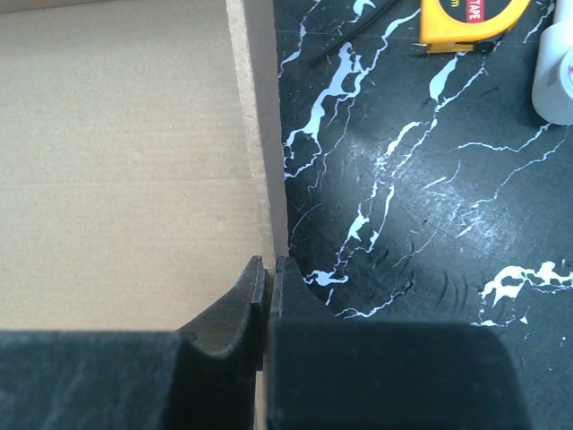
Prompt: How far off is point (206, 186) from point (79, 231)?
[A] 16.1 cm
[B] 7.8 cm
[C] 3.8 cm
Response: B

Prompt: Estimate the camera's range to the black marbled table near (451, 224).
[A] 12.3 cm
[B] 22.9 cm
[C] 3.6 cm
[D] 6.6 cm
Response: B

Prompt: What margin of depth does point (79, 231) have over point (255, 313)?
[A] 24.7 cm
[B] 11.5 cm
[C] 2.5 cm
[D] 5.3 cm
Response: B

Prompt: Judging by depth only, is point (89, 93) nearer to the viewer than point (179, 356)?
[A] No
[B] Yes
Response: A

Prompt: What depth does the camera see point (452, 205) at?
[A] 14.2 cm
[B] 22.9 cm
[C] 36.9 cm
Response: B

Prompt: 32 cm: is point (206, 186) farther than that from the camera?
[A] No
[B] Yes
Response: A

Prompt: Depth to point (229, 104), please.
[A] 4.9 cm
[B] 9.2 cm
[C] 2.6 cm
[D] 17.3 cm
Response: D

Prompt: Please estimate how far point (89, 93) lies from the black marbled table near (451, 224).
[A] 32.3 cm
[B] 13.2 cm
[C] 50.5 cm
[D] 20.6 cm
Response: D

